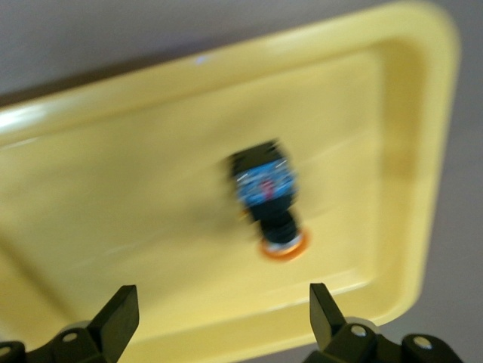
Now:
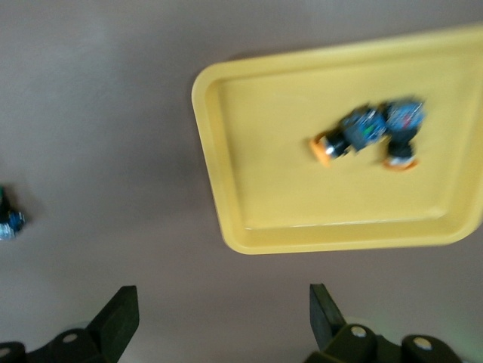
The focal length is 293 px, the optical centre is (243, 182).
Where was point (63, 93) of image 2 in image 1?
out of view
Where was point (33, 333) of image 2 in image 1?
out of view
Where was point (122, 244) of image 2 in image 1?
out of view
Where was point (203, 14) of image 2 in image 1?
out of view
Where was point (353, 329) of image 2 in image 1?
on the gripper
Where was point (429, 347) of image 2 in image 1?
on the gripper
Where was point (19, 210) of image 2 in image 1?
out of view
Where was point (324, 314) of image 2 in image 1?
on the gripper
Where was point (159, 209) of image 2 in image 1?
out of view
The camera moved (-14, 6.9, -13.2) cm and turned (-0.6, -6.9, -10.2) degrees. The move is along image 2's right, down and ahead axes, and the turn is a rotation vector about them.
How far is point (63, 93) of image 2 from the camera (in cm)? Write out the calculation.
Match in image 1: out of view, so can't triangulate
Depth by eye ~ 35.5 cm
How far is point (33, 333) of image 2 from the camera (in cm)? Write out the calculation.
Match in image 1: out of view, so can't triangulate
Depth by eye ~ 64.8 cm
